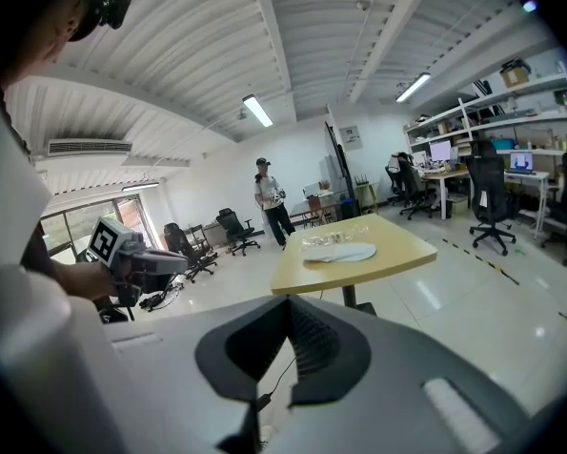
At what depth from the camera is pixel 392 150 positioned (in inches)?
111.41

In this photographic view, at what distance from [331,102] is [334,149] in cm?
249.5

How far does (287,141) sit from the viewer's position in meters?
3.370

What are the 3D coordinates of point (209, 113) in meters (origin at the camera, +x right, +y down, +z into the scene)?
(-1.437, -2.133, 2.151)

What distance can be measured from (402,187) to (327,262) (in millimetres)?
2678

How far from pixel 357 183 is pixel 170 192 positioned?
592.6 centimetres

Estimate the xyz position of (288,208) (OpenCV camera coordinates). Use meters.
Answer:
(0.123, -0.491, 3.770)

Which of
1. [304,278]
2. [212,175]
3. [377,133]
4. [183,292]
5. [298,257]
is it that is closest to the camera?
[304,278]

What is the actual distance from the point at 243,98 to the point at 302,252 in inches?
91.09

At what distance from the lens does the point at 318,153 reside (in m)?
3.300

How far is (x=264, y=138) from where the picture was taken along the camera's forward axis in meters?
3.453

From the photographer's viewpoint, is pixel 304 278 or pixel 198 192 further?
pixel 198 192

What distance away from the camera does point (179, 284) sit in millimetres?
2429

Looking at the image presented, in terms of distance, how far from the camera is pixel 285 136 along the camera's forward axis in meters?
3.351

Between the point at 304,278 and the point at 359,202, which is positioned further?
the point at 359,202

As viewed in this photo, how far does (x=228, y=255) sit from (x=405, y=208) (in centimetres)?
423.7

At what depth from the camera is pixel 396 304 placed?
88.7 cm

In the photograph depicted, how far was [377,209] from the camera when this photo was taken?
3125 millimetres

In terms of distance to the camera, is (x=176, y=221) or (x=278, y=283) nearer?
(x=278, y=283)

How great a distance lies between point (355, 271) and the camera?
1.412 ft

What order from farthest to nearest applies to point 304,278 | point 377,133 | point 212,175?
point 212,175
point 377,133
point 304,278

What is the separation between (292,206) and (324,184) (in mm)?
1288

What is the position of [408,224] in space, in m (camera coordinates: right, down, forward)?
(2.077, -0.033, 1.929)
